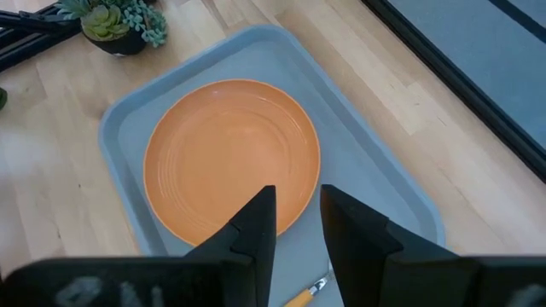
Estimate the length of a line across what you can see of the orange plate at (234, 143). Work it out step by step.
True span: about 24.8 cm
Opposite edges: (144, 171), (319, 149)
Span in pixels = sqrt((319 - 144)^2 + (171 - 149)^2) = 176 px
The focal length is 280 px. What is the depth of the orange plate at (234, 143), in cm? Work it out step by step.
Depth = focal length * true span / span in pixels = 280 * 24.8 / 176 = 39.5 cm
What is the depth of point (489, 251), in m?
0.35
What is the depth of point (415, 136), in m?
0.41
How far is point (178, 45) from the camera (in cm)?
50.3
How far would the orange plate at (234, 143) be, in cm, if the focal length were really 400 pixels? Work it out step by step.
Depth = focal length * true span / span in pixels = 400 * 24.8 / 176 = 56.4 cm
